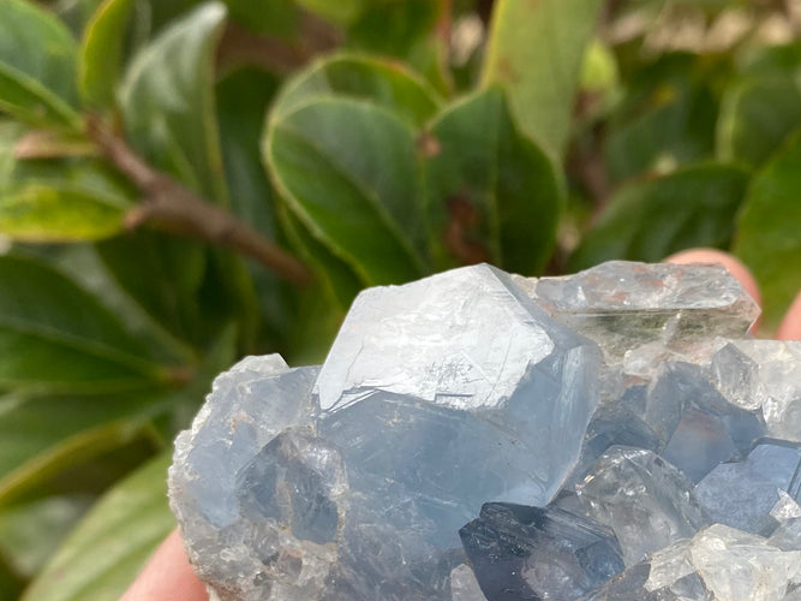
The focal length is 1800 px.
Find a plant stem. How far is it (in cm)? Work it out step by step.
Pixel: (190, 210)
Edge pixels: (89, 132), (308, 283)
Span in the image = √((308 - 89)² + (283 - 132)²) = 266 px
Actual span ≈ 4.0 cm
Depth = focal length × actual span / span in the image = 1800 × 4.0 / 266 = 27.1 cm
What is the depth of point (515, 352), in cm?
20.7
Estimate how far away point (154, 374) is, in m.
0.284
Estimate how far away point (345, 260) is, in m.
0.252
